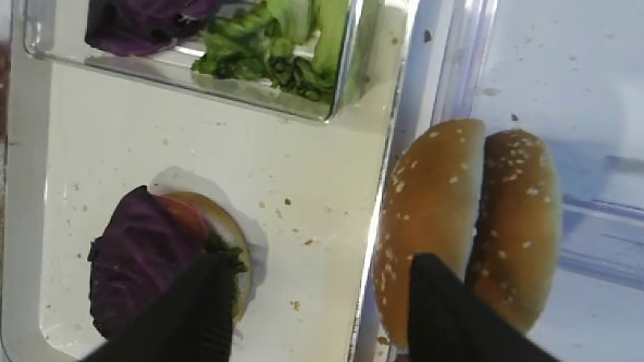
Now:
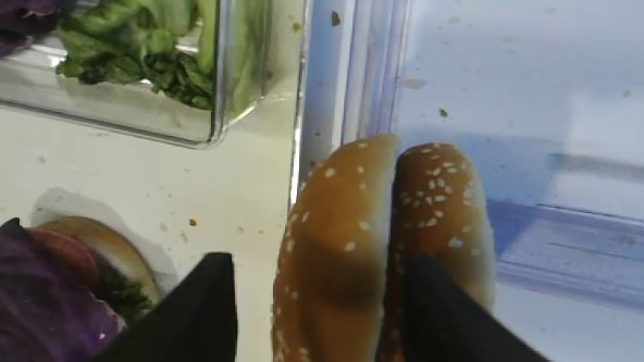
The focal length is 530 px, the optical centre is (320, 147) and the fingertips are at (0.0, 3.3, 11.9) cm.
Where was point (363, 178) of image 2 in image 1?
[462, 136]
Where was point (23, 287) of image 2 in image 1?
[148, 240]
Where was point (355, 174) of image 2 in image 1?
[455, 133]
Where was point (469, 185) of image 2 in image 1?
[543, 153]
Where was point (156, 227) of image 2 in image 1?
[255, 204]
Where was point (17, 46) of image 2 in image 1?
[162, 46]
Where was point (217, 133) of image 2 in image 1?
[333, 113]
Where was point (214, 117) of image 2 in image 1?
[334, 100]
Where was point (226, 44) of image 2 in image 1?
[350, 41]
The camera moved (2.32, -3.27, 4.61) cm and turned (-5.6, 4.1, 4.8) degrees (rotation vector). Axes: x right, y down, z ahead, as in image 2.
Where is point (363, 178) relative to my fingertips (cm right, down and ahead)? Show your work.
Same point in image 1: (462, 136)
Lens distortion: small
With the camera's turn undone = (462, 136) rotated by (5.6, -4.1, -4.8) degrees = (419, 74)
Disparity in y = 74 - 178 = -104 px
Pixels from centre = 74 - 147 = -73 px
Depth = (focal length · move down - pixels from centre · move ahead) / disparity = (530 · (-3.27) - (-73) · 4.61) / (-104) = (-1733.1 - (-336.53)) / (-104) = -1396.57 / (-104) = 13.4 cm
Right of the camera = (x - centre x) · depth / focal length = (363 - 320) · 13.4 / 530 = 1.1 cm
Down from the camera = (y - centre y) · depth / focal length = (178 - 147) · 13.4 / 530 = 0.8 cm
Offset = (right, down, depth) - fingertips = (1.1, 0.8, 13.4) - (0.0, 3.3, 11.9) = (1.1, -2.5, 1.5) cm
Between the fingers? no
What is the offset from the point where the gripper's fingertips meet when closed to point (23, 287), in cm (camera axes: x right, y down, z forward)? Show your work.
Same point in image 1: (148, 240)
Lens distortion: small
With the camera's turn undone = (148, 240) rotated by (5.6, -4.1, -4.8) degrees = (114, 205)
Disparity in x = 114 - 23 = 91 px
Pixels from centre = 114 - 320 = -206 px
Depth = (focal length · move right - pixels from centre · move ahead) / disparity = (530 · 2.32 - (-206) · 4.61) / 91 = (1229.6 - (-949.66)) / 91 = 2179.26 / 91 = 23.9 cm
Right of the camera ≈ -13.2 cm
Down from the camera ≈ 6.3 cm
Offset = (right, down, depth) - fingertips = (-13.2, 6.3, 23.9) - (0.0, 3.3, 11.9) = (-13.2, 3.0, 12.0) cm
Between the fingers? no
